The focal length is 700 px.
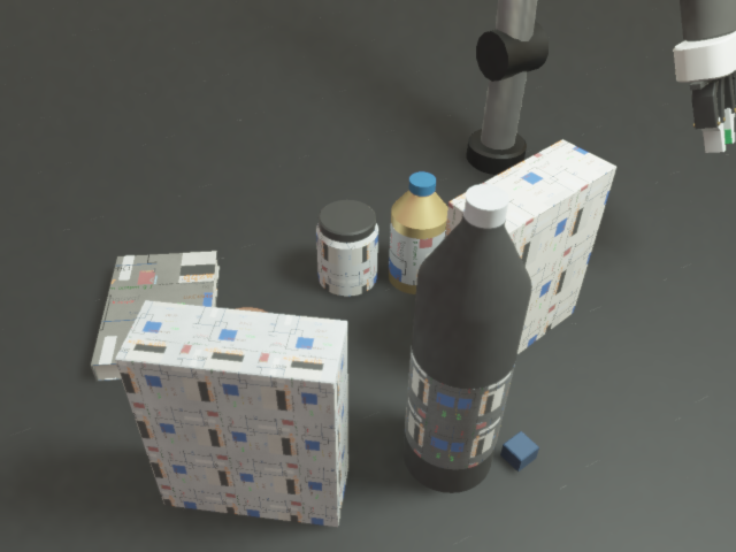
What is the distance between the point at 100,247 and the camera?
92.3 centimetres

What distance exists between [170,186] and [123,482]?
0.489 metres

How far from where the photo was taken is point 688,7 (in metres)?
0.695

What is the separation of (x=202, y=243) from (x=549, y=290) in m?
0.454

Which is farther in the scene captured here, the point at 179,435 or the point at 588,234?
the point at 588,234

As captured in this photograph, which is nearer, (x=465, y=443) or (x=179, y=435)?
(x=179, y=435)

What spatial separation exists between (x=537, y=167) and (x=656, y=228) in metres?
0.356

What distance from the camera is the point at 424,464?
647 millimetres

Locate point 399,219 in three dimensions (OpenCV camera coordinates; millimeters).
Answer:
(36, -65, 806)

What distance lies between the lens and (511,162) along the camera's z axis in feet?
3.438

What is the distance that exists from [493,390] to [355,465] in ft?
0.610

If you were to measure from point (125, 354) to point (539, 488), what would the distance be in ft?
1.316

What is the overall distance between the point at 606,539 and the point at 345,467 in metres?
0.244

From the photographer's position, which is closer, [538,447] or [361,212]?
[538,447]

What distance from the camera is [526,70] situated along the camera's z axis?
0.974 metres

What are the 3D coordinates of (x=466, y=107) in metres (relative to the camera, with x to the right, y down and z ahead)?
(0.170, -0.291, 1.216)

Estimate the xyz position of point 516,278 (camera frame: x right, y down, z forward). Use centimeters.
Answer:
(10.9, 0.2, 51.3)

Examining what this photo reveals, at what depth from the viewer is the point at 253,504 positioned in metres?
0.628

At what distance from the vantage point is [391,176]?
1.056 metres

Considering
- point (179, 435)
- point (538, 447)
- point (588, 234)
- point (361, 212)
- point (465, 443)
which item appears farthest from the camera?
point (361, 212)

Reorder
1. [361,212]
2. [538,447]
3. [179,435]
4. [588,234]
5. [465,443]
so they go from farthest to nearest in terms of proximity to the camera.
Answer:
1. [361,212]
2. [588,234]
3. [538,447]
4. [465,443]
5. [179,435]

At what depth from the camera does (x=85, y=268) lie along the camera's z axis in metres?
0.892

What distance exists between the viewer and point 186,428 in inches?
22.11
